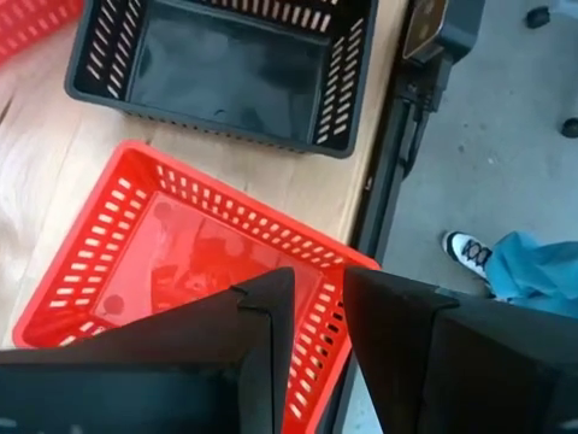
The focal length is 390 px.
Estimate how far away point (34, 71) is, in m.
0.250
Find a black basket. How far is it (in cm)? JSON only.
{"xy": [240, 68], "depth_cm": 27.4}
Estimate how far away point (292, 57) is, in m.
0.280
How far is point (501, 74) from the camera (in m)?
1.241
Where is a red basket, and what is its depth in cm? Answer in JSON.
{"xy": [172, 236], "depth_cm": 25.6}
